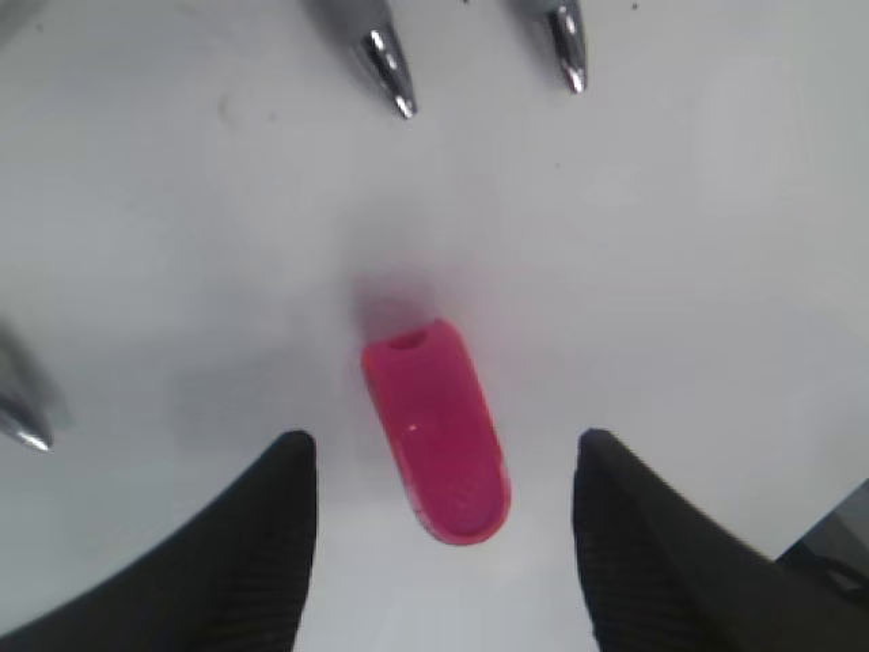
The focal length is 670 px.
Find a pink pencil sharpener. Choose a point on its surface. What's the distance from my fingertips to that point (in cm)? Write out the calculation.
Where the fingertips would meet: at (448, 479), depth ≈ 12.0 cm
Pink pencil sharpener: at (437, 428), depth ≈ 11.6 cm
Ahead = object depth - fingertip depth = 11.6 - 12.0 = -0.4 cm
Right of the fingertips ≈ -0.2 cm
Down from the fingertips ≈ -1.0 cm
Total distance = sqrt(ahead^2 + right^2 + down^2) = sqrt((-0.4)^2 + (-0.2)^2 + (-1.0)^2) = 1.1 cm
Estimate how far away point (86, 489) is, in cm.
14.0
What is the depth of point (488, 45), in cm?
12.9
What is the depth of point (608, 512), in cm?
10.0
